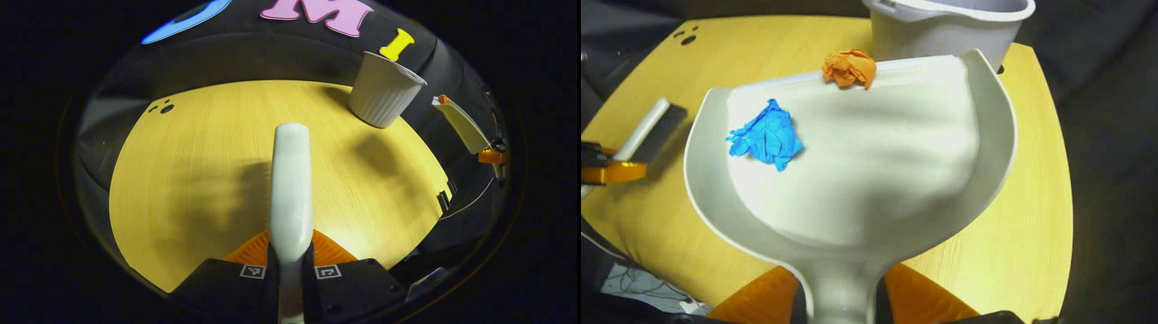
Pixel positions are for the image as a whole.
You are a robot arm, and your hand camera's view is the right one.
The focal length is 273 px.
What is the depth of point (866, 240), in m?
0.13
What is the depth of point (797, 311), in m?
0.08
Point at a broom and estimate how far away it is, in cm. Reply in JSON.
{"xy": [648, 135], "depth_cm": 25.5}
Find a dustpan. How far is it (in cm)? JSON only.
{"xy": [882, 167], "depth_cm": 15.0}
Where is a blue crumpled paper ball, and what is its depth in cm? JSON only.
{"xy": [765, 137], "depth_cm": 16.7}
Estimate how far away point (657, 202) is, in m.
0.28
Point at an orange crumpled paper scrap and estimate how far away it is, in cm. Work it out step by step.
Location: (848, 68)
Edge pixels: (822, 67), (876, 69)
Size in the image = sqrt((876 - 822)^2 + (69 - 67)^2) = 54 px
Real size: about 3.5 cm
Distance = focal length * real size / size in the image = 273 * 3.5 / 54 = 17.7 cm
